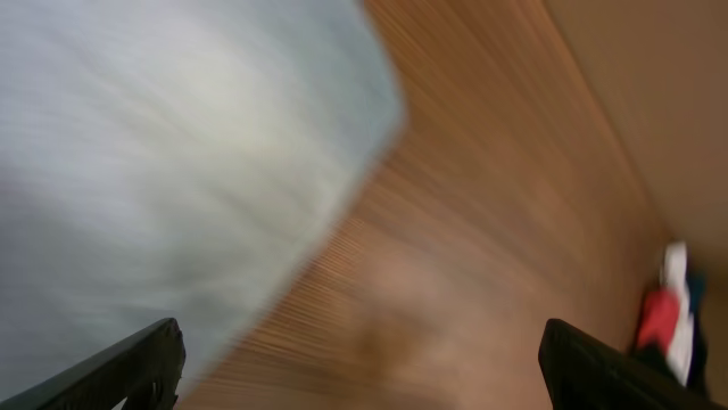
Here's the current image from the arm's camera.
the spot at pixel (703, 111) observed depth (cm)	39.4
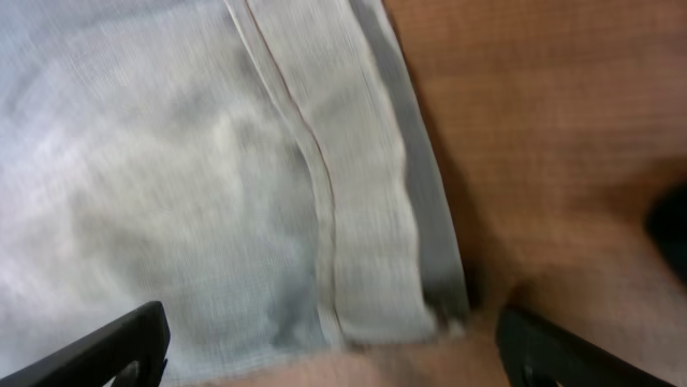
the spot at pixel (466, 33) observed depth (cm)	9.0
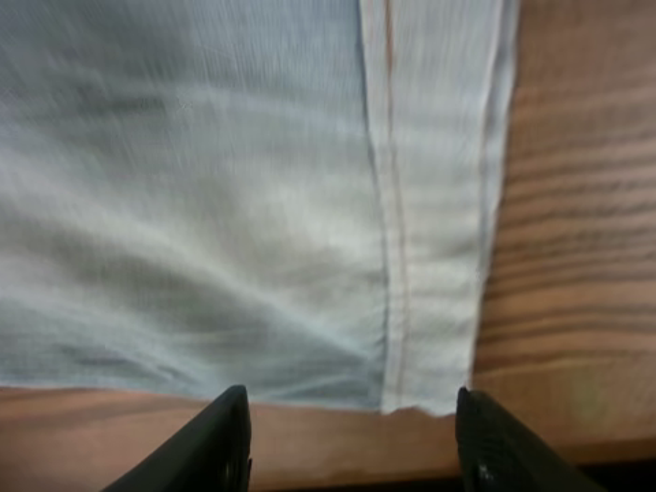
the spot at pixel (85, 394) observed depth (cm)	23.6
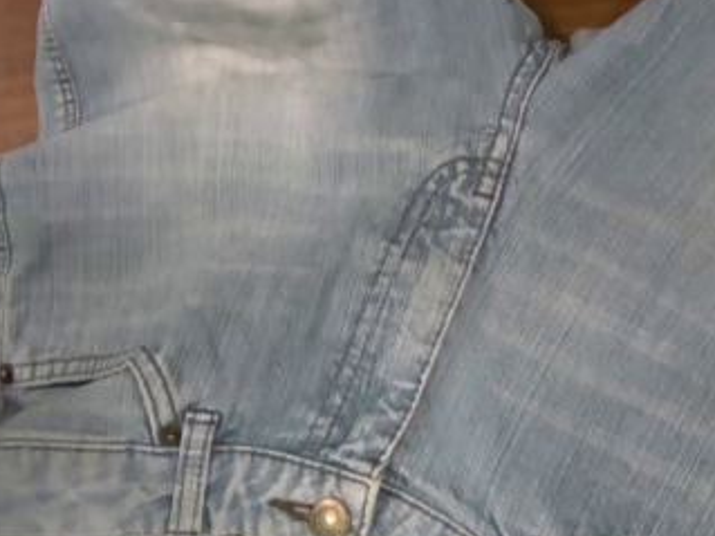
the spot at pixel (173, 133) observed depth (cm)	36.2
